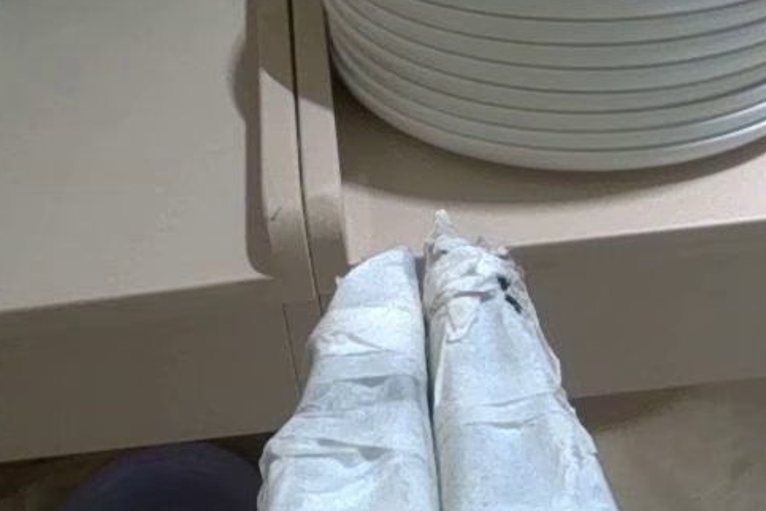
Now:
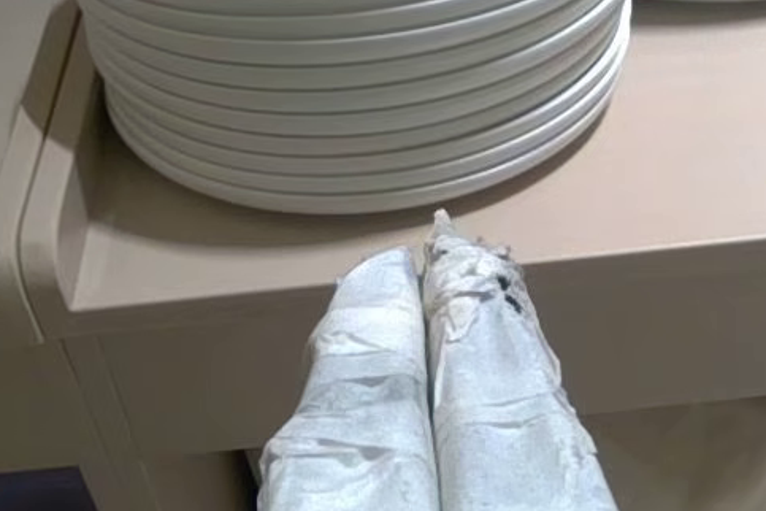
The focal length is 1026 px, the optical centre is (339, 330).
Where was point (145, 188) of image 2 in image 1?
[385, 145]
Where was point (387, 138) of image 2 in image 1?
[661, 92]
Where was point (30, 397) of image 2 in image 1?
[279, 354]
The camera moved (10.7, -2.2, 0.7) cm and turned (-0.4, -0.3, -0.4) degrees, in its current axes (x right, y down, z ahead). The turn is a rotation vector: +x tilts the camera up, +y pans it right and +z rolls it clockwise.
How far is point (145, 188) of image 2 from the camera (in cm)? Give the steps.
Same point in image 1: (385, 145)
Lens distortion: small
Corrected for the turn = (385, 145) rotated by (0.4, 0.3, 0.4) degrees = (392, 138)
Parallax in x = 392 - 145 = 247 px
Pixels from centre = 392 - 339 = 53 px
Depth = (focal length × move right - pixels from centre × move ahead) / parallax = (1026 × 10.7 - 53 × 0.7) / 247 = (10978.2 - 37.1) / 247 = 10941.1 / 247 = 44.3 cm
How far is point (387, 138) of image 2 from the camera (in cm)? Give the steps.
Same point in image 1: (661, 92)
Lens distortion: small
Corrected for the turn = (661, 92) rotated by (0.4, 0.3, 0.4) degrees = (669, 86)
Parallax in x = 669 - 387 = 282 px
Pixels from centre = 669 - 339 = 330 px
Depth = (focal length × move right - pixels from centre × move ahead) / parallax = (1026 × 10.7 - 330 × 0.7) / 282 = (10978.2 - 231) / 282 = 10747.2 / 282 = 38.1 cm
